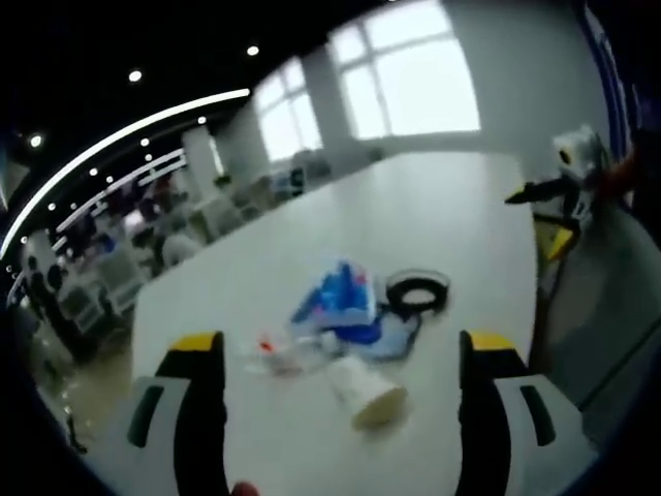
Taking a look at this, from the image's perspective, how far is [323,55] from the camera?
2271mm

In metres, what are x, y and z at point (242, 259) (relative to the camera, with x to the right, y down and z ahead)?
(-0.333, 0.060, 0.701)

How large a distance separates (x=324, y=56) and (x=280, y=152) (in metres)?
2.12

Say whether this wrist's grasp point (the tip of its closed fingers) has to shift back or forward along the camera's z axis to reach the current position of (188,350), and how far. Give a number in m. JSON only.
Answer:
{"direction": "back", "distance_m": 0.054}

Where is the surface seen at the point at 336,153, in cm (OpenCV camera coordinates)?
(-2.5, -70.0, 163.0)

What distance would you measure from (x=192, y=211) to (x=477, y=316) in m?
3.18

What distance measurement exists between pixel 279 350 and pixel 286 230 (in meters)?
0.61

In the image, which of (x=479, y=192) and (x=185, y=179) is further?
(x=185, y=179)

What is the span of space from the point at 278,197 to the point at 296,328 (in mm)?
2803

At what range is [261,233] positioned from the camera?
891mm

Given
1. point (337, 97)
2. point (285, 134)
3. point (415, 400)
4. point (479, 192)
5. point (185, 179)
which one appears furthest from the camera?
point (185, 179)

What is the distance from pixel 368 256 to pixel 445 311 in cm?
24.9

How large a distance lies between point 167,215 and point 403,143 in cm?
318.0

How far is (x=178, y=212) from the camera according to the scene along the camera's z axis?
2352 mm

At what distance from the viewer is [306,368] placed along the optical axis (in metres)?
0.29

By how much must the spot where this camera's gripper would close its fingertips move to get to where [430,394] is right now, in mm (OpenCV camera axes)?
(116, 138, 84)

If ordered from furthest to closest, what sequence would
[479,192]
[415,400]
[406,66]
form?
[406,66]
[479,192]
[415,400]

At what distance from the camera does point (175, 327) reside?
1.408 feet

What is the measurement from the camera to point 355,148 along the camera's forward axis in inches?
69.26

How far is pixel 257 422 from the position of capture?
21.2 cm

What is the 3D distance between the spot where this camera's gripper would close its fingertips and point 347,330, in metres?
0.22

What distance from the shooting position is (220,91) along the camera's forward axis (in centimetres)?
328.0

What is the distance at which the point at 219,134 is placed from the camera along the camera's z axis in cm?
523.0

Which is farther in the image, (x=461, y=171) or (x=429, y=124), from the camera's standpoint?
(x=429, y=124)

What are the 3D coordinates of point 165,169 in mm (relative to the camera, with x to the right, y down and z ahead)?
(-4448, -1855, 4090)

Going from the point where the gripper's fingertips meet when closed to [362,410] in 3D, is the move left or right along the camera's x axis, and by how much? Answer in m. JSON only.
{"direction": "right", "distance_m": 0.024}

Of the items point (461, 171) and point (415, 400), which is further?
point (461, 171)
